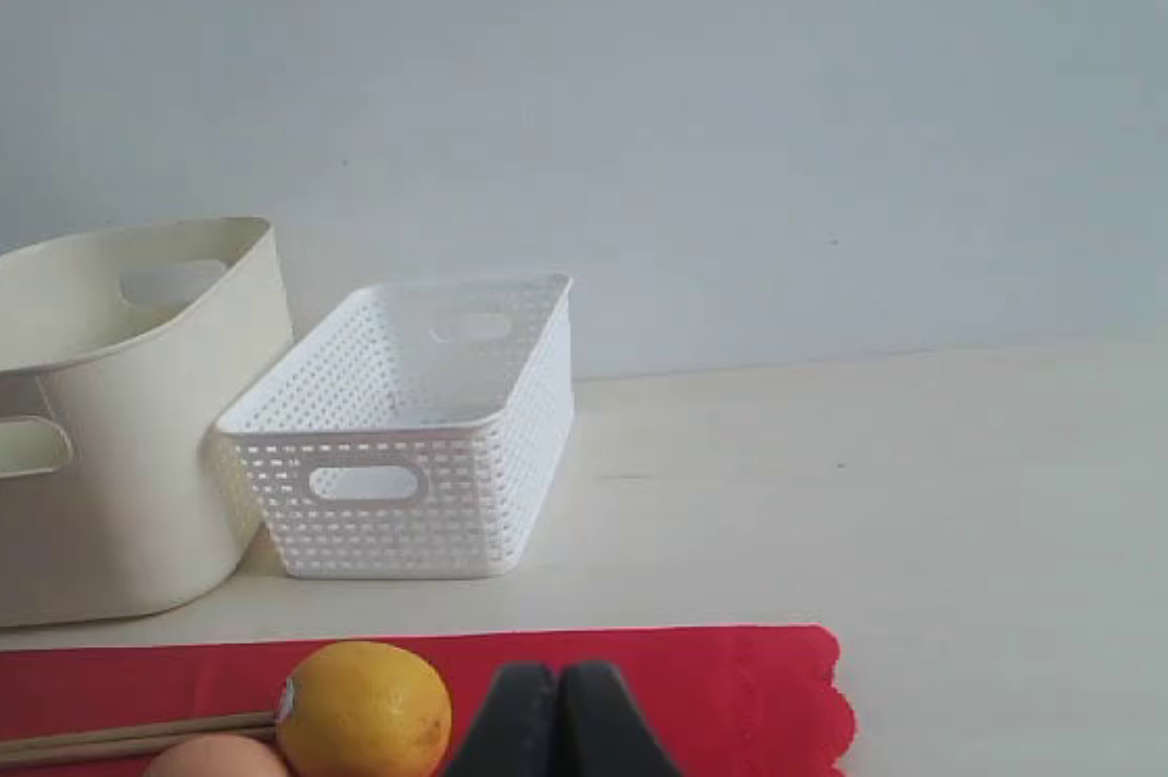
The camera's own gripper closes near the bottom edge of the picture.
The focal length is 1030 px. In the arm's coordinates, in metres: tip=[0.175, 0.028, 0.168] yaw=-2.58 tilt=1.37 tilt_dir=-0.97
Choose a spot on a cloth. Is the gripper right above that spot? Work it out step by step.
Cloth: pixel (763, 713)
Where the gripper would land: below the image
Error right in the image ≈ 0.051 m
Error up in the image ≈ 0.195 m
Image right, in the arm's axes = (cos(yaw), sin(yaw)) = (cos(-2.58), sin(-2.58)) = (-0.846, -0.533)
Image up, in the arm's axes = (-sin(yaw), cos(yaw)) = (0.533, -0.846)
Move = error right × image right + error up × image up = 0.051 × (-0.846, -0.533) + 0.195 × (0.533, -0.846) = (0.061, -0.192) m
Goal = tip + move = (0.175, 0.028) + (0.061, -0.192) = (0.236, -0.164) m
Length of the move = √(0.061² + (-0.192)²) = 0.201 m
Lined up (within 0.02 m)? 0.201 ≥ 0.02, so no
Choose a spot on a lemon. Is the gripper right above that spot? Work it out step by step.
Lemon: pixel (366, 719)
Where the gripper would land: below the image
Error right in the image ≈ -0.089 m
Error up in the image ≈ 0.171 m
Image right, in the arm's axes = (cos(yaw), sin(yaw)) = (cos(-2.58), sin(-2.58)) = (-0.846, -0.533)
Image up, in the arm's axes = (-sin(yaw), cos(yaw)) = (0.533, -0.846)
Move = error right × image right + error up × image up = -0.089 × (-0.846, -0.533) + 0.171 × (0.533, -0.846) = (0.166, -0.097) m
Goal = tip + move = (0.175, 0.028) + (0.166, -0.097) = (0.341, -0.069) m
Length of the move = √(0.166² + (-0.097)²) = 0.192 m
Lined up (within 0.02 m)? 0.192 ≥ 0.02, so no
